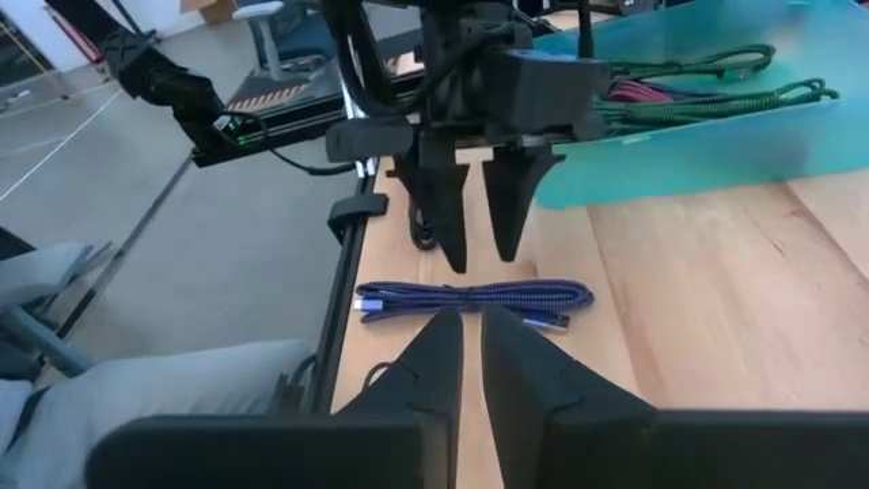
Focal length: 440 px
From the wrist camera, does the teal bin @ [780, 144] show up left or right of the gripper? right
